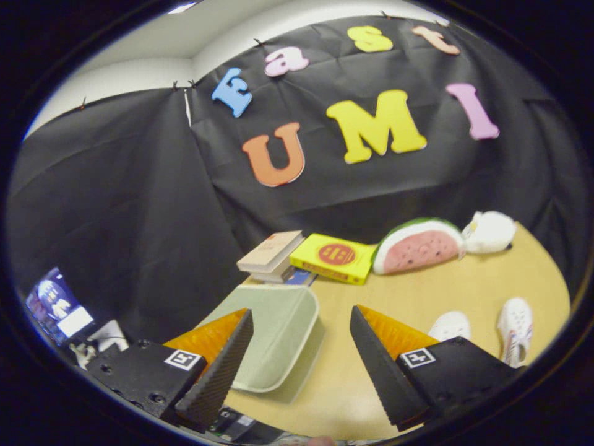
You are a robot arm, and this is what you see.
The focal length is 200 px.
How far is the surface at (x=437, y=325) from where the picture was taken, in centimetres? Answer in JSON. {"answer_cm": 26.9}
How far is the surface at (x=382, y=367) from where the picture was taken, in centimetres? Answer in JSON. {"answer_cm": 6.9}
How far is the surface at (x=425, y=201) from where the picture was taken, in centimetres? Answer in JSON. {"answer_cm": 69.4}
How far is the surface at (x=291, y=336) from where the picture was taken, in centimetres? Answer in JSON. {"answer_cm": 26.2}
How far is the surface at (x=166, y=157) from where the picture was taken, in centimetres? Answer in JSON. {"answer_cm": 84.4}
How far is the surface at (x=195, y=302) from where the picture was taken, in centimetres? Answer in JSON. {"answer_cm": 86.2}
